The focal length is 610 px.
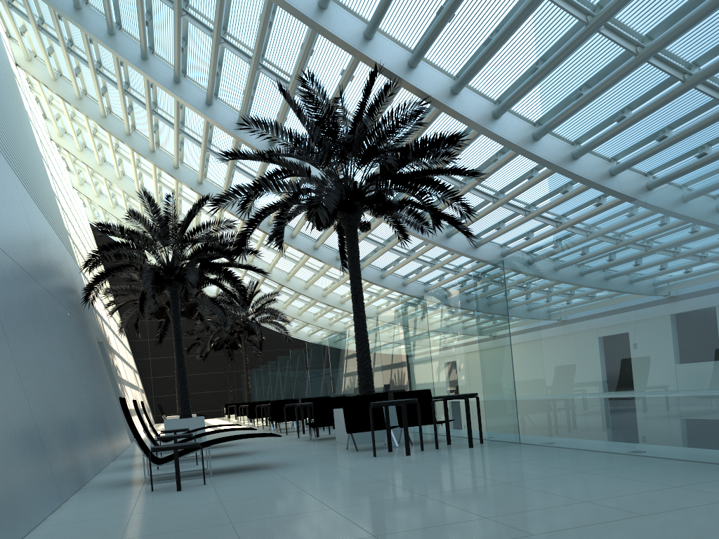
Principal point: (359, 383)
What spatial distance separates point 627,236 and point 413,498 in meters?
3.65

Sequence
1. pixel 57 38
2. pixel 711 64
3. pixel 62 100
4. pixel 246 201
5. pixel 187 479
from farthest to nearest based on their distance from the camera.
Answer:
pixel 62 100, pixel 57 38, pixel 246 201, pixel 711 64, pixel 187 479

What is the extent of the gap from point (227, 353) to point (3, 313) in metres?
31.1

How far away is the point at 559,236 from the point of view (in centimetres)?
750

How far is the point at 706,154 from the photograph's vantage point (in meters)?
11.7

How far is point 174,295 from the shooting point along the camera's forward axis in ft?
53.2

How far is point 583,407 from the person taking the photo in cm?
734

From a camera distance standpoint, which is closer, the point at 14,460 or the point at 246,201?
the point at 14,460

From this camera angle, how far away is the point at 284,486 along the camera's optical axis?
6599 mm

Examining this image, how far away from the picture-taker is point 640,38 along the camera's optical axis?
9585 millimetres

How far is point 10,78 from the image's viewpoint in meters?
17.3

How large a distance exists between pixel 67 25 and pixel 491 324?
16.6m

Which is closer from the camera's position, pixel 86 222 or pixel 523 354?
pixel 523 354

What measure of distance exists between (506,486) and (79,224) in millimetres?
27161

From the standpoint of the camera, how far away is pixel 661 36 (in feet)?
29.8

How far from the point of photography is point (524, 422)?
860 centimetres

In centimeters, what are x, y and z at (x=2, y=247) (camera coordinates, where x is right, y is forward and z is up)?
(-472, 809, 180)

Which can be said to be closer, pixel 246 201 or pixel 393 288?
pixel 246 201

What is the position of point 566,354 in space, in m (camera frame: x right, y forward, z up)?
(2.56, 7.57, 0.35)

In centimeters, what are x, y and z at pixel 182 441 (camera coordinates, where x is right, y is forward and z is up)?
(-316, 1097, -103)

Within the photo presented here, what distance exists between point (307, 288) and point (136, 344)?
15.5 m

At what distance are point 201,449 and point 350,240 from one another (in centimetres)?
586

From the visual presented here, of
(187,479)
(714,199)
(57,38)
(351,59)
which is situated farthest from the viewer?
(57,38)
